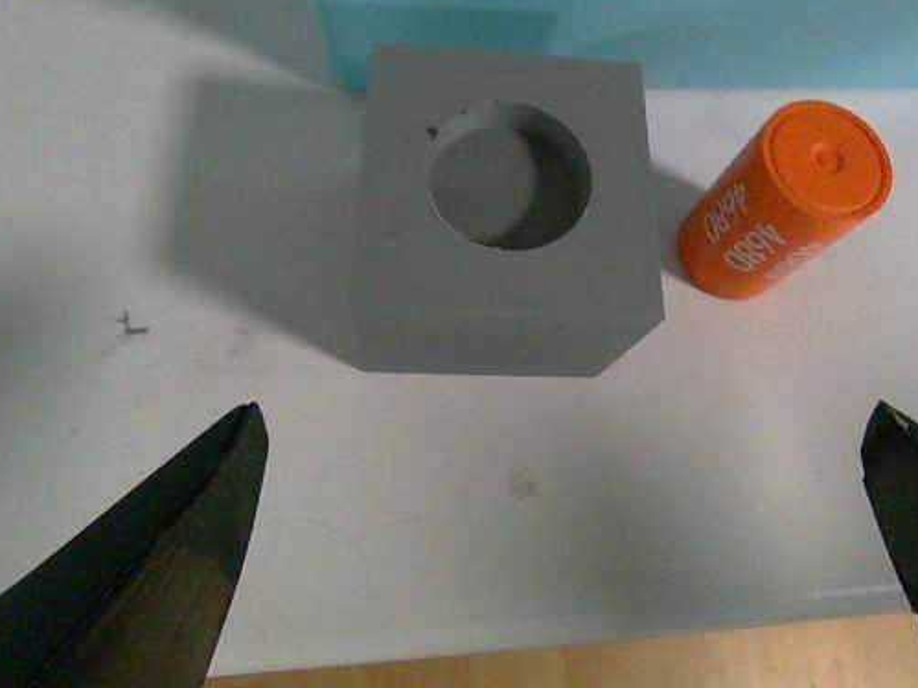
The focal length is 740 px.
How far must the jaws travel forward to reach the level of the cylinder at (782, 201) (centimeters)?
Roughly 13.3 centimeters ahead of the tips.
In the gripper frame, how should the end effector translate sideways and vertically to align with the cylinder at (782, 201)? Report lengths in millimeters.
Move 86 millimeters right and 31 millimeters down.
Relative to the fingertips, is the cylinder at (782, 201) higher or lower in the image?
The cylinder at (782, 201) is higher in the image.
